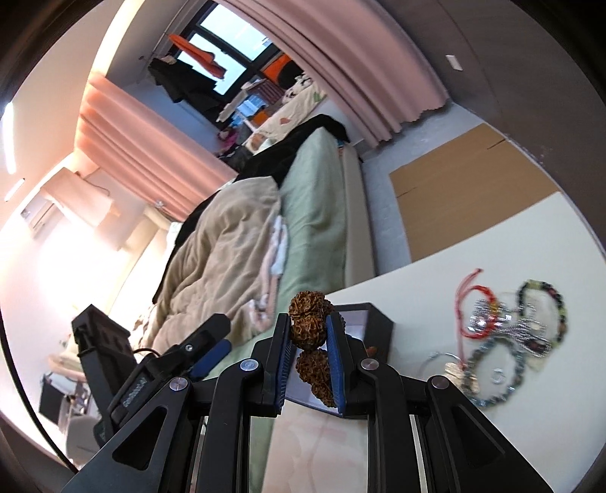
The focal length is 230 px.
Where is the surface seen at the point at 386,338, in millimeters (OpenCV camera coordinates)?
(86, 82, 230)

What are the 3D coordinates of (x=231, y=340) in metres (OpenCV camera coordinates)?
(-0.152, 0.162, 0.442)

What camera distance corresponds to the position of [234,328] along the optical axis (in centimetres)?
44.1

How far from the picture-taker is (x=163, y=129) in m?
1.407

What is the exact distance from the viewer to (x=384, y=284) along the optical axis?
291 mm

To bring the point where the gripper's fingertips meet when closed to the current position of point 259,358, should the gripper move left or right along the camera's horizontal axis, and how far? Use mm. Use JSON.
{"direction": "left", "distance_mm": 20}

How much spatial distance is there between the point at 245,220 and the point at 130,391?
598 millimetres

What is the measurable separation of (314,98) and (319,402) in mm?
1643

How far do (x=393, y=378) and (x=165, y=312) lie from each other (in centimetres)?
108.5

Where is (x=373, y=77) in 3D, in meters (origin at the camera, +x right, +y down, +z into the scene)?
(0.404, -1.107, 1.049)

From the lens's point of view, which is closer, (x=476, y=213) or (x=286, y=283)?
(x=286, y=283)

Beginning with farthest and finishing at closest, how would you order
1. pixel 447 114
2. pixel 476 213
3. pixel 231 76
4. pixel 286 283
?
pixel 231 76 → pixel 447 114 → pixel 476 213 → pixel 286 283

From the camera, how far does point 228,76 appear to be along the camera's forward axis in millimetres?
1814

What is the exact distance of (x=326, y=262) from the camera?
1.845ft

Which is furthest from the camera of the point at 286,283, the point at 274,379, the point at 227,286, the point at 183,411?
the point at 227,286

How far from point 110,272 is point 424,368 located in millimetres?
2424

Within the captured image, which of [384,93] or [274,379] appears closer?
[274,379]

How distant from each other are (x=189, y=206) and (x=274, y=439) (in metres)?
2.280

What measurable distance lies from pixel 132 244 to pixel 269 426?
2.363m

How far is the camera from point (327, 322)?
11.4 cm

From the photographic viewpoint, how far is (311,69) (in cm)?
103.0

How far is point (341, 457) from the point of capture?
185 mm

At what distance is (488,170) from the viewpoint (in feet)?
2.279

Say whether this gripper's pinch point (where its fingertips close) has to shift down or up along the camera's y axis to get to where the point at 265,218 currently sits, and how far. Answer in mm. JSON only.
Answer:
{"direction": "up", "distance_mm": 160}

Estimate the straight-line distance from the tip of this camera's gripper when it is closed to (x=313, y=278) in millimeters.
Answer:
363

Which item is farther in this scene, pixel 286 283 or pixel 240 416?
pixel 286 283

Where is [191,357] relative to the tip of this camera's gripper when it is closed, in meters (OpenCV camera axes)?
(-0.079, 0.029, 0.006)
